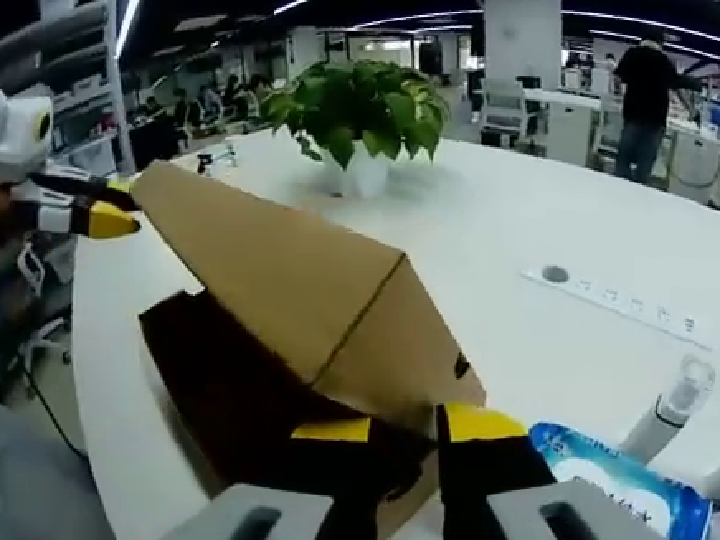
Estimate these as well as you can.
Of point <423, 45> and point <187, 412>, the one sitting further away is point <423, 45>.
distance from point <663, 430> to point <293, 33> is roughly 717.5 cm
Comparing point <527, 94> and point <644, 233>, the more distant object is point <527, 94>.
Comparing how far point <293, 33> and point <387, 118> are from the camera, the farther is point <293, 33>.
